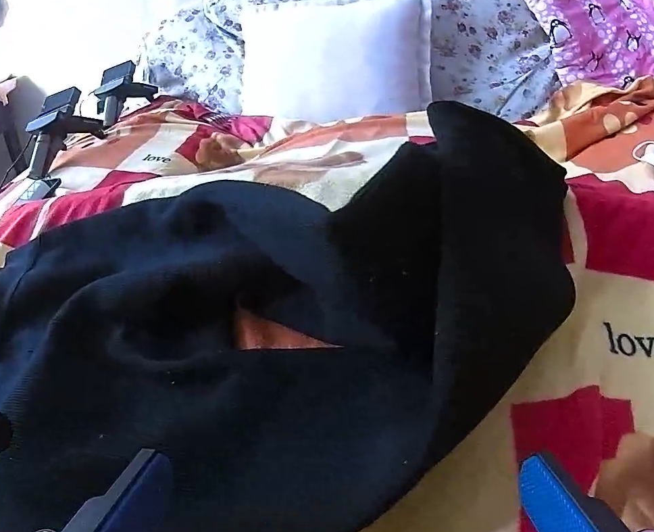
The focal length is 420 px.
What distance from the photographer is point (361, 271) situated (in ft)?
0.529

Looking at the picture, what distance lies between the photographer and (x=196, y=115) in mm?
781

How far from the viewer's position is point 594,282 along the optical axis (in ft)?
0.768

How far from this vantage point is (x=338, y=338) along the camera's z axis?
22.3 centimetres

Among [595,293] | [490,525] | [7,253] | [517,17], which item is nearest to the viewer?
[490,525]

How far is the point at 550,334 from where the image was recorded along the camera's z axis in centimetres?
19.5

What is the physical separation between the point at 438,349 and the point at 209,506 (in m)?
0.114

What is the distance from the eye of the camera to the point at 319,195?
29.5 cm

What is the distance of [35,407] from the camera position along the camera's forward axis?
181 mm

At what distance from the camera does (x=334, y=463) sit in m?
0.160

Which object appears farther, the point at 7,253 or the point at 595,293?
the point at 7,253

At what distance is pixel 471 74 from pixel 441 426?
0.840 m

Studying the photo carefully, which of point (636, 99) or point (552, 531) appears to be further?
point (636, 99)

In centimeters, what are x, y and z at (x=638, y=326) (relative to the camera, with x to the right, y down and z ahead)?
(19.9, 3.1, 21.0)

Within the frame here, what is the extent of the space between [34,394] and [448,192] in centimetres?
24.4

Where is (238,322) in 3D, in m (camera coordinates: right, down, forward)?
(-0.055, 0.034, 0.253)

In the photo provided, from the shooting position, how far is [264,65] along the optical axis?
767 mm

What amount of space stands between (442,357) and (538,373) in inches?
3.79

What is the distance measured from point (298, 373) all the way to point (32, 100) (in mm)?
1913

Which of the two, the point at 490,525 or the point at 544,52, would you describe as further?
the point at 544,52

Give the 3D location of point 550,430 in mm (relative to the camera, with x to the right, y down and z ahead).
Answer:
(108, 76, 168)

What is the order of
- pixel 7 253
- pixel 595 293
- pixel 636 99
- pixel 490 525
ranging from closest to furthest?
pixel 490 525 < pixel 595 293 < pixel 7 253 < pixel 636 99

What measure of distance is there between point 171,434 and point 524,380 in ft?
0.590
